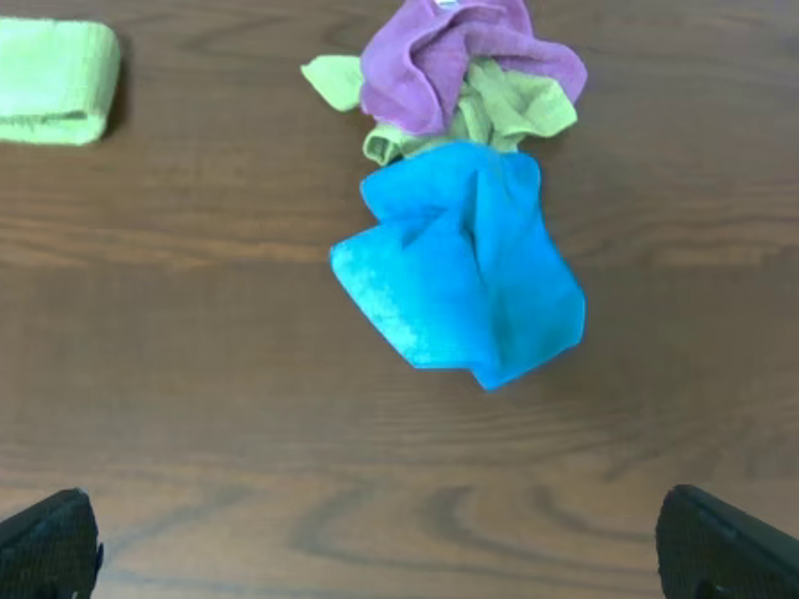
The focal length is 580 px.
forward reach from fingertips to the blue cloth at (x=454, y=276) - 32.3 cm
L/R of the blue cloth at (x=454, y=276) w.r.t. gripper - Right
